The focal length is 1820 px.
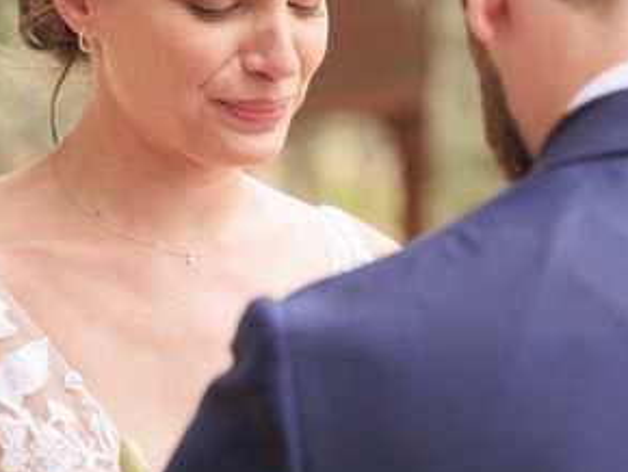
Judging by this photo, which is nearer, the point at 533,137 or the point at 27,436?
the point at 533,137

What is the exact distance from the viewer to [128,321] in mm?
2747

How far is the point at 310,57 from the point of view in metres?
2.66

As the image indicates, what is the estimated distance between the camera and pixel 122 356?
107 inches

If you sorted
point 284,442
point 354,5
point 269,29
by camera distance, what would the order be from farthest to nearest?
point 354,5
point 269,29
point 284,442

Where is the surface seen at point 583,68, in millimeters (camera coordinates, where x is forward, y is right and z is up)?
(1620, 240, 149)

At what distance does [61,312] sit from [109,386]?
14 centimetres

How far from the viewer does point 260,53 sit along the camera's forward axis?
2.59 meters

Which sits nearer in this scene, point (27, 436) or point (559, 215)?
point (559, 215)

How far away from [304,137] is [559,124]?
577 inches

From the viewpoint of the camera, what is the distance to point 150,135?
8.92 feet

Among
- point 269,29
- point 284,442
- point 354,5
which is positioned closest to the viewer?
point 284,442

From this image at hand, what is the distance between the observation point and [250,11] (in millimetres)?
2599

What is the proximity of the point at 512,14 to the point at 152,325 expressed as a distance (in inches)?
48.8

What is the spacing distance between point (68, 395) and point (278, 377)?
1180 mm

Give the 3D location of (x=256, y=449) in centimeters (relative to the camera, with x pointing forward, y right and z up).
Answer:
(153, -5, -18)

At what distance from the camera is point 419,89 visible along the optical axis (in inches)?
520

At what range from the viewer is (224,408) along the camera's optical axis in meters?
1.56

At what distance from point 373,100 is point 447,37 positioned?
0.95 m

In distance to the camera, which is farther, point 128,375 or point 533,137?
point 128,375

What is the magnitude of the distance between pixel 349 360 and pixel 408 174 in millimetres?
11871

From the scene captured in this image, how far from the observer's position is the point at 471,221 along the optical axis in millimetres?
1589

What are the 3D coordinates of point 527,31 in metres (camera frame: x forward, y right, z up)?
(1.64, 0.19, 0.18)
